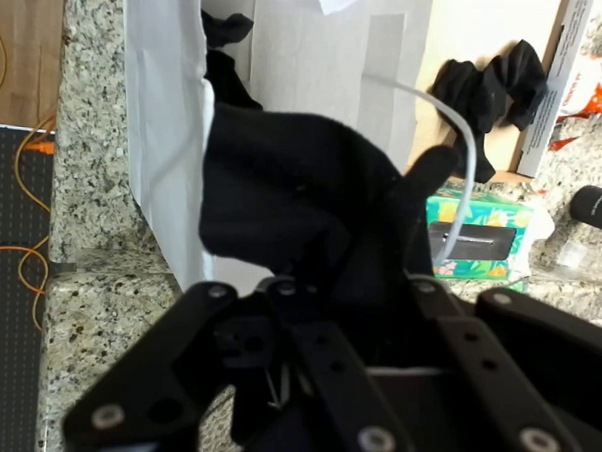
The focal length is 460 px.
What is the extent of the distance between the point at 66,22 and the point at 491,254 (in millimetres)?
640

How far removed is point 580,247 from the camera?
968mm

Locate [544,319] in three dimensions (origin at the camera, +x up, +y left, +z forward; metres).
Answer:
(-0.023, -0.059, 0.116)

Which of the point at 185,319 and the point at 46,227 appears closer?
the point at 185,319

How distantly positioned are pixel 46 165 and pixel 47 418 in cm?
93.9

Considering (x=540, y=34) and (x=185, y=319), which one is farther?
(x=540, y=34)

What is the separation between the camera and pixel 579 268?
98.4cm

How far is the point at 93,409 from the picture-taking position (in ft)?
0.266

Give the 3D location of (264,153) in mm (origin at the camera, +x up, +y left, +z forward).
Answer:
(23, 12, 144)

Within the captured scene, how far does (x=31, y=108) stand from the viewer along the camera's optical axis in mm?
1158

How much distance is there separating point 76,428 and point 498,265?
0.742 meters

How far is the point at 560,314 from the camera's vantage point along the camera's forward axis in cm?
12.0

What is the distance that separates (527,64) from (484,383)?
751 mm

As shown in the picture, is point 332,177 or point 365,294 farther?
point 332,177

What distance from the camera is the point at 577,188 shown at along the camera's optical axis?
2.970 feet

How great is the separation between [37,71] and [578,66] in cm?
118.1

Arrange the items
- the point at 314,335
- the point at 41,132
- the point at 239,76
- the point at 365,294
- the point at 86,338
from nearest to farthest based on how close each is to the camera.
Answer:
the point at 314,335, the point at 365,294, the point at 86,338, the point at 239,76, the point at 41,132

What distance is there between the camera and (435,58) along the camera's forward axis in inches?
25.94

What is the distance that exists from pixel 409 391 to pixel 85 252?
516 mm

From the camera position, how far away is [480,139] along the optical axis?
71.0cm

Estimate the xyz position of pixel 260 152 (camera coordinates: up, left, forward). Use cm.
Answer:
(2.3, 1.3, 14.4)

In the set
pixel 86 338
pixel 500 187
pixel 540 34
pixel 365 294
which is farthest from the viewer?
pixel 500 187

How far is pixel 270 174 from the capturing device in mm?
146
